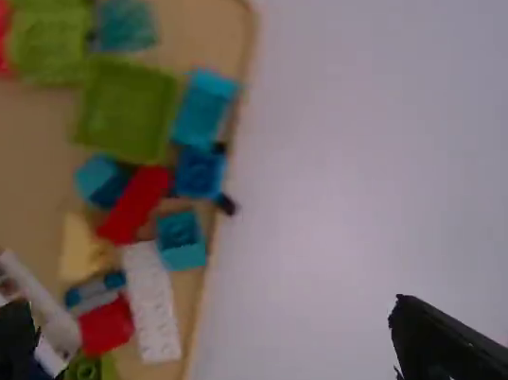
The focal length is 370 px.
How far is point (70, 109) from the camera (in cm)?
29.1
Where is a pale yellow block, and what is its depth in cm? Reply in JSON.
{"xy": [84, 256], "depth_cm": 26.6}
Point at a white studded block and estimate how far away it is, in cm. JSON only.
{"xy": [149, 284], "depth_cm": 28.8}
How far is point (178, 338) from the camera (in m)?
0.294
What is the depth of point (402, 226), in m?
0.299
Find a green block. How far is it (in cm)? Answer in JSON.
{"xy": [128, 110], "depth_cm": 26.2}
